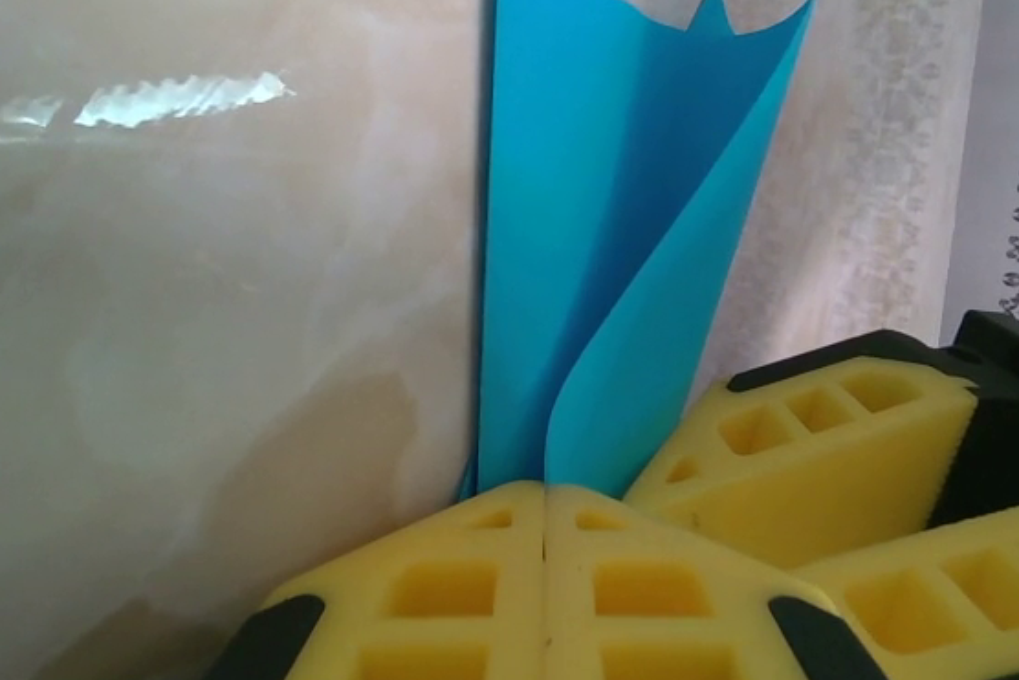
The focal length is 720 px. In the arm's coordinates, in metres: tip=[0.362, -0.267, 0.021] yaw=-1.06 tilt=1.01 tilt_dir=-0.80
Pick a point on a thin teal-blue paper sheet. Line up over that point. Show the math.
Thin teal-blue paper sheet: pixel (631, 121)
Where the gripper would land: (546, 518)
Error right in the picture ≈ 0.022 m
Error up in the picture ≈ 0.050 m
Picture right, in the arm's axes = (cos(yaw), sin(yaw)) = (cos(-1.06), sin(-1.06)) = (0.489, -0.872)
Picture up, in the arm's axes = (-sin(yaw), cos(yaw)) = (0.872, 0.489)
Move = error right × picture right + error up × picture up = 0.022 × (0.489, -0.872) + 0.050 × (0.872, 0.489) = (0.054, 0.005) m
New position = tip + move = (0.362, -0.267) + (0.054, 0.005) = (0.416, -0.262) m
Distance to move = √(0.054² + 0.005²) = 0.054 m
Lined up to begin with (within 0.02 m)? 0.054 ≥ 0.02, so no
